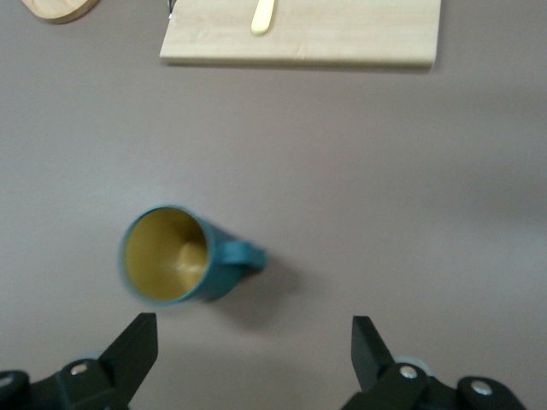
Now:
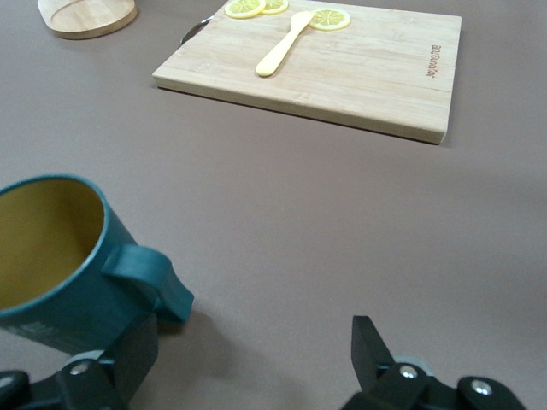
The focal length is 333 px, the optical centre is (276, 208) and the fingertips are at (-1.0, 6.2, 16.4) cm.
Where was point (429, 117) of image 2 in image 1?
[419, 48]
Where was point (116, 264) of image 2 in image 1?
[224, 256]
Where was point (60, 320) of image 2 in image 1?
[204, 293]
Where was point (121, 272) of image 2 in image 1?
[230, 260]
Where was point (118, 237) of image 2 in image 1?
[218, 239]
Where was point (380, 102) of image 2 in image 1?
[373, 41]
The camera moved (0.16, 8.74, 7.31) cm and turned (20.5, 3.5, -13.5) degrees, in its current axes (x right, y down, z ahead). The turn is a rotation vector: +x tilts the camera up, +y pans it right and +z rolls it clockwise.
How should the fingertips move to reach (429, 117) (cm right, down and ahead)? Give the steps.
In image 1: (419, 48)
Lens distortion: small
Without the rotation = (419, 48) rotated by (-20.5, -3.5, 13.5) degrees = (402, 210)
Parallax in y = 210 - 117 = 93 px
Pixels from centre = 210 - 208 = 2 px
Depth = (focal length * move down - pixels from centre * move ahead) / parallax = (333 * 8.74 - 2 * 7.31) / 93 = (2910.42 - 14.62) / 93 = 2895.8 / 93 = 31.1 cm
Right of the camera ≈ 14.5 cm
Down from the camera ≈ -8.6 cm
From the fingertips = (right, down, depth) - fingertips = (14.5, -8.6, 31.1) - (-1.0, 6.2, 16.4) = (15.5, -14.8, 14.7) cm
Would the fingertips close on that exact spot? no
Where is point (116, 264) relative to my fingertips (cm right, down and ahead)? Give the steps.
In image 1: (224, 256)
Lens distortion: small
Without the rotation = (224, 256) rotated by (-20.5, -3.5, 13.5) degrees = (169, 372)
Parallax in y = 372 - 264 = 108 px
Pixels from centre = 372 - 208 = 164 px
Depth = (focal length * move down - pixels from centre * move ahead) / parallax = (333 * 8.74 - 164 * 7.31) / 108 = (2910.42 - 1198.84) / 108 = 1711.58 / 108 = 15.8 cm
Right of the camera = (x - centre x) * depth / focal length = (116 - 276) * 15.8 / 333 = -7.6 cm
Down from the camera = (y - centre y) * depth / focal length = (264 - 208) * 15.8 / 333 = 2.7 cm
From the fingertips = (right, down, depth) - fingertips = (-7.6, 2.7, 15.8) - (-1.0, 6.2, 16.4) = (-6.6, -3.5, -0.6) cm
Would the fingertips close on that exact spot? no
